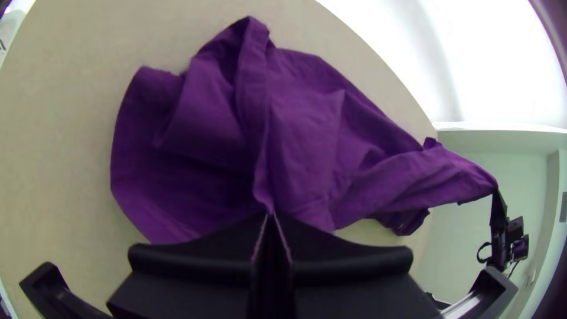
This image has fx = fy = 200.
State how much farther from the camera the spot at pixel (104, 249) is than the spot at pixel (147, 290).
roughly 7.9 centimeters
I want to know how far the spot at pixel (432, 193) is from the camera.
roughly 25.6 centimeters
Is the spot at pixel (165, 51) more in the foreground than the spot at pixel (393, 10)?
yes
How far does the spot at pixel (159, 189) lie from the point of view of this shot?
roughly 13.8 centimeters
